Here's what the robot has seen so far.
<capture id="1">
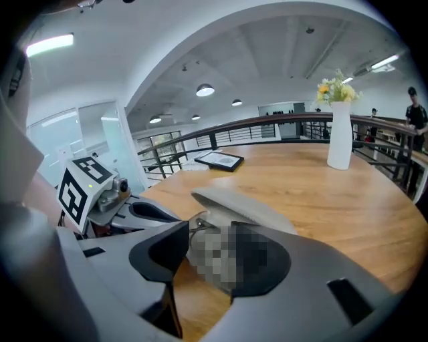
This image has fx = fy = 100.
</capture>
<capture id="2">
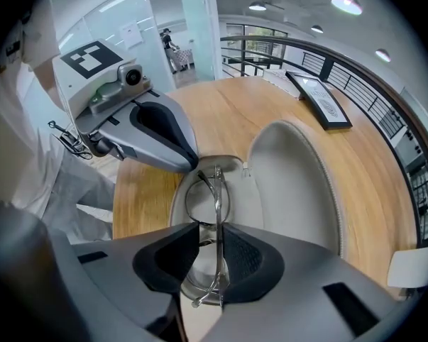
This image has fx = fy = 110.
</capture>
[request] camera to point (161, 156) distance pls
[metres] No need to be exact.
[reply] 0.1 m
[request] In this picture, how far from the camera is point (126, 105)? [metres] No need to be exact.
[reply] 0.1 m
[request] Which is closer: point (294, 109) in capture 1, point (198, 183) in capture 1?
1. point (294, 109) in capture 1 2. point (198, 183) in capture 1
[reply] 2
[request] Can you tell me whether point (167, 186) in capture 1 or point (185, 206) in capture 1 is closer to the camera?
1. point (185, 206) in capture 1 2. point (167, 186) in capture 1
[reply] 1
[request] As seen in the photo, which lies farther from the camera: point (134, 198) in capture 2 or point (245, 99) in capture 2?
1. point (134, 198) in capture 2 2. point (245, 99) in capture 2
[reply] 2
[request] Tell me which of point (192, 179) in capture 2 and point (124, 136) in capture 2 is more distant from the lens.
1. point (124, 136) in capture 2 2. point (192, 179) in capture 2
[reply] 2
